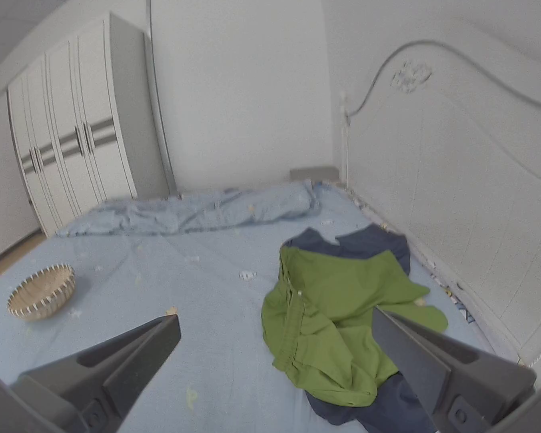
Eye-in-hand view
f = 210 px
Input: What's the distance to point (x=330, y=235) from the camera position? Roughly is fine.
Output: It's about 74 cm away.
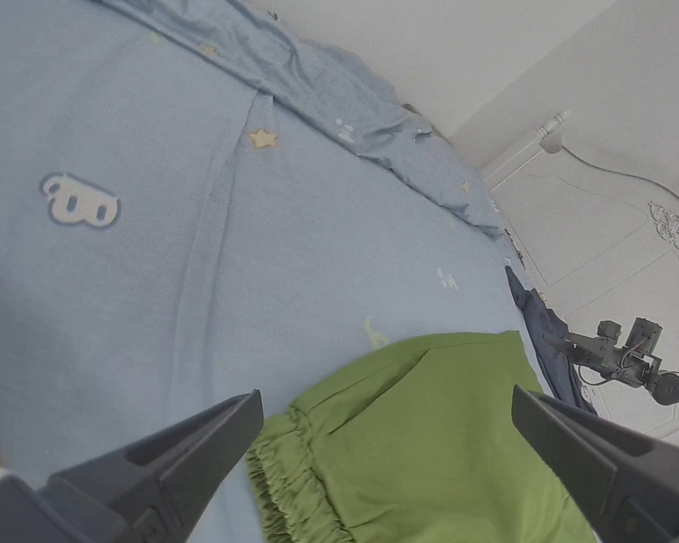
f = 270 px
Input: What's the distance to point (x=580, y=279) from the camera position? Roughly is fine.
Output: It's about 75 cm away.
